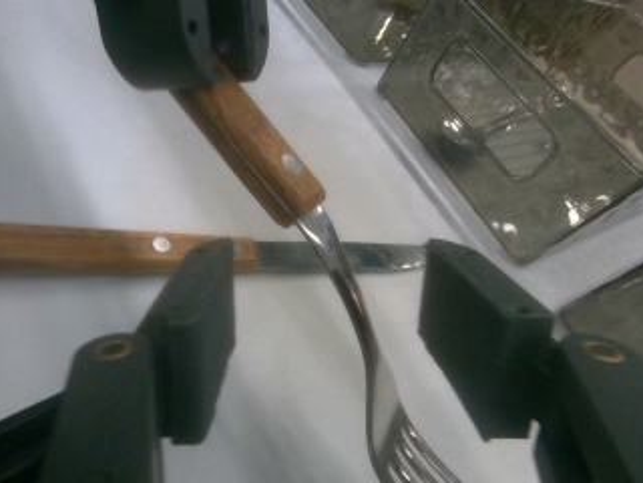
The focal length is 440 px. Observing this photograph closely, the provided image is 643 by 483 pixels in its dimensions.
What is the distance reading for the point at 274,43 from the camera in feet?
0.915

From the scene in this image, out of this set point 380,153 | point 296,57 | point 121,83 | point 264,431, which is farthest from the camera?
point 296,57

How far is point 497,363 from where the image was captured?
77 mm

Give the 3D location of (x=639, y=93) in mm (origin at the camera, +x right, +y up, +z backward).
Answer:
(278, 129, -403)

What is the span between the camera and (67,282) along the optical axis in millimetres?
142

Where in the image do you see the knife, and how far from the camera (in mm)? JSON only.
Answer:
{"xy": [83, 248], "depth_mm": 138}

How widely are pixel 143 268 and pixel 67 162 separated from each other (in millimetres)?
61

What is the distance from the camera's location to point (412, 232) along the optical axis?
0.231 meters

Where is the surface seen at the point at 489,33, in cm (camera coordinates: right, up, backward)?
(8.5, 10.6, -22.8)

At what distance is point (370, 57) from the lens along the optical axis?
30.2 cm

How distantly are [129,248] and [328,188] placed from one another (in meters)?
0.108

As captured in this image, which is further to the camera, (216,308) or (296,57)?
(296,57)

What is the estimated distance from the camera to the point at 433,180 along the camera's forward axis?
10.47 inches

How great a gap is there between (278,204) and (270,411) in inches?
3.34

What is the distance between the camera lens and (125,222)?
164 millimetres

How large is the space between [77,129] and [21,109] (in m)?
0.023

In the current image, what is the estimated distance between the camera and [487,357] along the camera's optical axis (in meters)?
0.080
